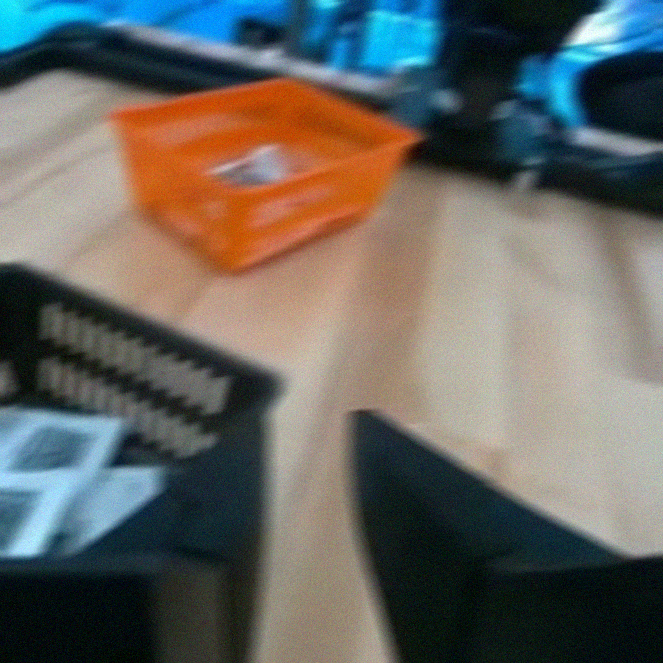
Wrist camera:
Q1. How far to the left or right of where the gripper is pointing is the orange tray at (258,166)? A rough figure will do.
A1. 1cm left

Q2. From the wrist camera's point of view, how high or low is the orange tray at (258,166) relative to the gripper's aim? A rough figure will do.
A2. 3cm up

